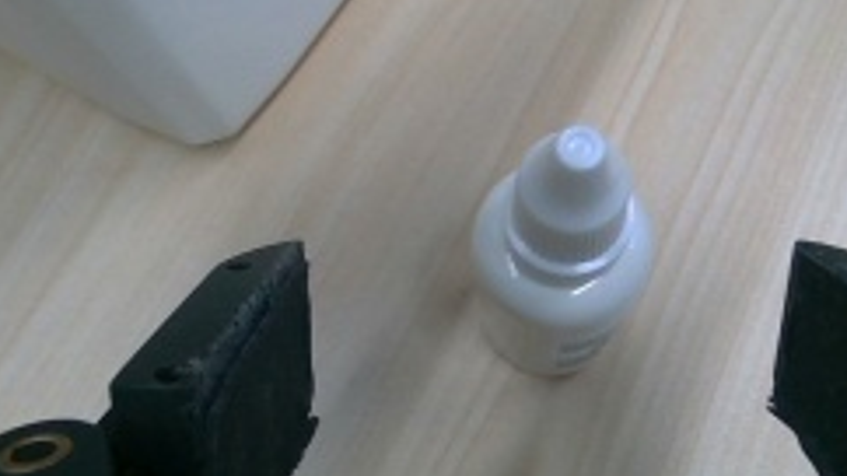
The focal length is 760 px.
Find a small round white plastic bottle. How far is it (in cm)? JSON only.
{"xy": [565, 236], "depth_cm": 11.3}
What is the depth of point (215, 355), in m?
0.074
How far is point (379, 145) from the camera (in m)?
0.192
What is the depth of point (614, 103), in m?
0.194
